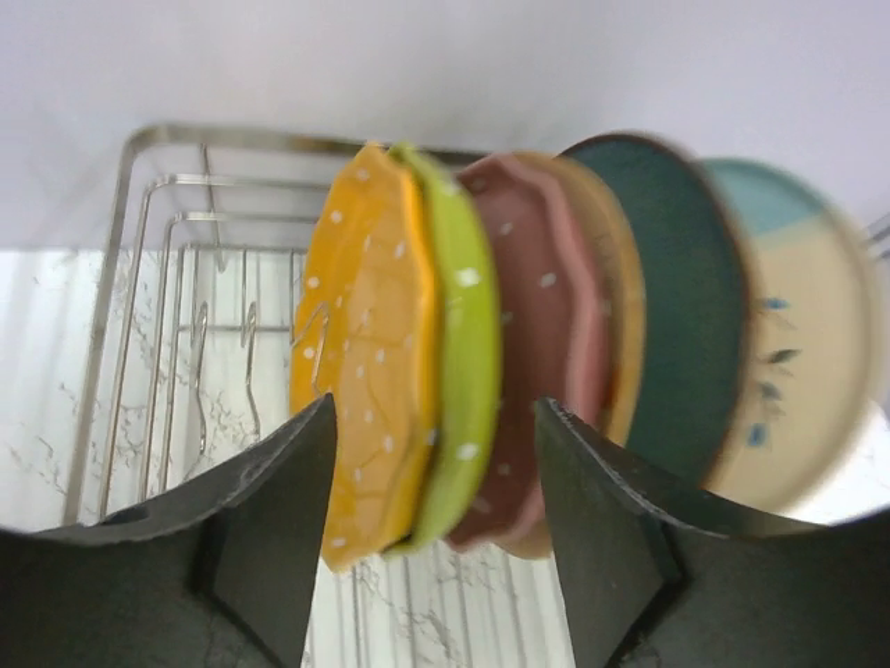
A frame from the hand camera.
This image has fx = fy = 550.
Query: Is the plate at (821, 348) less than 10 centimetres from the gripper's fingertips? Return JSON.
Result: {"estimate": false}
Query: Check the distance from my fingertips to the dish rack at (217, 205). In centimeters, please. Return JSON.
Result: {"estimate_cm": 26.6}
